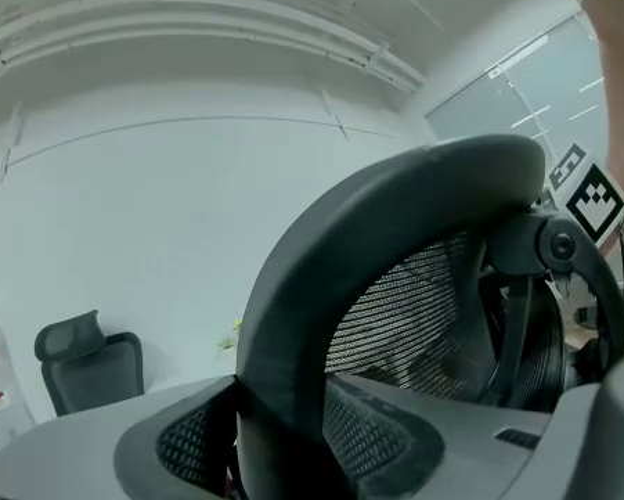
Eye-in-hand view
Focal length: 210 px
The spot at x=159, y=111 has a depth from the camera of 43 in.
Straight-line distance, the spot at x=155, y=179 to the spot at x=159, y=111: 24 in.
A straight line from the spot at x=399, y=108 to the spot at x=329, y=121 would be 68 in long.
Seen from the camera, the spot at x=334, y=121 lies at a depth of 77 in.
The spot at x=329, y=121 appears at a camera distance of 76 in.
From the viewpoint of this photo, the spot at x=228, y=313 is 38 in away.
